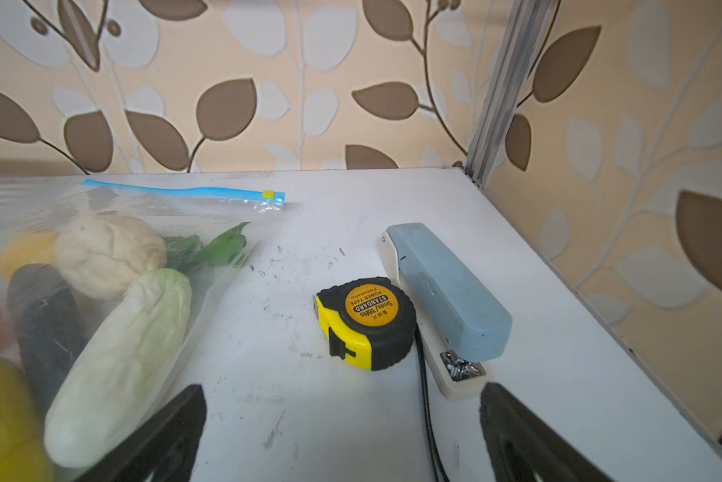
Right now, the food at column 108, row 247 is 0.238 m from the gripper tips.
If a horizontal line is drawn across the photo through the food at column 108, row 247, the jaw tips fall below it.
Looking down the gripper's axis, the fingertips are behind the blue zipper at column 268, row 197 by 0.258 m.
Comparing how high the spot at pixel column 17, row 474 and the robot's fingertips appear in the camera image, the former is lower.
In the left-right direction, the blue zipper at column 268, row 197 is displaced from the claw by 0.085 m to the left.
